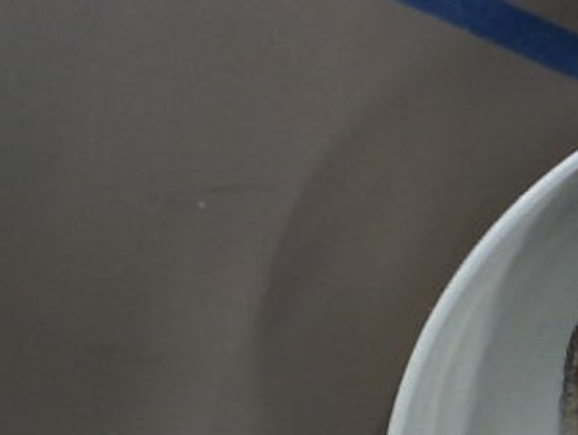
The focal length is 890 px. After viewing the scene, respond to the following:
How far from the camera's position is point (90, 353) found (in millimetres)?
221

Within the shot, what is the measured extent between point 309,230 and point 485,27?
0.066 m

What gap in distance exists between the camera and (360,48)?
21.5cm

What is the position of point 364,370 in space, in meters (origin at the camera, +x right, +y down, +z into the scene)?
(0.020, 0.040, 0.233)

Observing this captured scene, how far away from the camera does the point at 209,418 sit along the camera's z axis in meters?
0.229

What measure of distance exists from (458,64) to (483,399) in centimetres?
8.7

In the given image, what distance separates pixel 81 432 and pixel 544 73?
14.8 cm

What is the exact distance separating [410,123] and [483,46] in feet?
0.084

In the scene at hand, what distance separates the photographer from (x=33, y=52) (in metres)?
0.204

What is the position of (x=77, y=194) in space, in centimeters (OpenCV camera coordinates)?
(-5.1, -0.5, 21.2)

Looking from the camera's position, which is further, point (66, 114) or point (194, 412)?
point (194, 412)

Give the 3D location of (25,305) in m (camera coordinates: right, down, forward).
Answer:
(-0.064, 0.022, 0.216)

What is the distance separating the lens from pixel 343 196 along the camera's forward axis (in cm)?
22.2

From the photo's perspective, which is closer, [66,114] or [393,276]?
[66,114]

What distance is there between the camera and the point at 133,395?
0.738 feet

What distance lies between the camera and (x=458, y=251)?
23.0 cm

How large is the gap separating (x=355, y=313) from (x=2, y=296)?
0.088 m

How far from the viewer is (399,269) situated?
228 millimetres

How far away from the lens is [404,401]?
203 mm
